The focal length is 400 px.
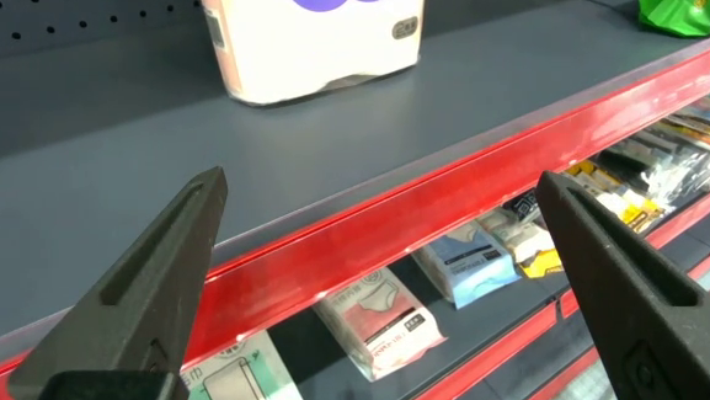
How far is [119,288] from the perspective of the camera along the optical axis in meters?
0.082

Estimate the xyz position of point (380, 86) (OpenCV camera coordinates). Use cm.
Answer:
(1.9, -8.8, 31.0)

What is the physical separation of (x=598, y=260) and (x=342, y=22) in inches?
9.22

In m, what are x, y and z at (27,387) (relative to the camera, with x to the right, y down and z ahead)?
(-0.051, 0.029, 0.060)

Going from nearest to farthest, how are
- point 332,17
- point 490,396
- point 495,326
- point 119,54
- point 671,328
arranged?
point 671,328 → point 332,17 → point 119,54 → point 495,326 → point 490,396

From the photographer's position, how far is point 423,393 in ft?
1.854

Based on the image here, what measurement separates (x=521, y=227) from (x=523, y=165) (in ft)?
1.502

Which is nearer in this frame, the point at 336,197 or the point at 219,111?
the point at 336,197

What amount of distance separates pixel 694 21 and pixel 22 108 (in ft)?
1.895

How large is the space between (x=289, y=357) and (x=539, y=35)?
1.705 ft

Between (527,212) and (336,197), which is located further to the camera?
(527,212)

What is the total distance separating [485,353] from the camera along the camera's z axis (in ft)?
1.987

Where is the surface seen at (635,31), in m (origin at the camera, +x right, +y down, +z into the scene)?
(0.269, -0.162, 0.378)

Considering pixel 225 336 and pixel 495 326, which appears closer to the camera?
pixel 225 336

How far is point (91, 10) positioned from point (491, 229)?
0.636m

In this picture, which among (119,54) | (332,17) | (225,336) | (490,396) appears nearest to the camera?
(225,336)

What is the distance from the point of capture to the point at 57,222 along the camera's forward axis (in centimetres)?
21.8

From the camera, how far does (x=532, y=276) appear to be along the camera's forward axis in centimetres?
67.8

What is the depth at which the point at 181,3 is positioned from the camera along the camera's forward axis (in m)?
0.398

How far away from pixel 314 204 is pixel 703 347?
0.576 feet

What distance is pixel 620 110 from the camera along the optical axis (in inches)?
12.43

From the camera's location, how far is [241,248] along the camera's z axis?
0.201 metres

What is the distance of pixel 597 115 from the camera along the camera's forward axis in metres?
0.303
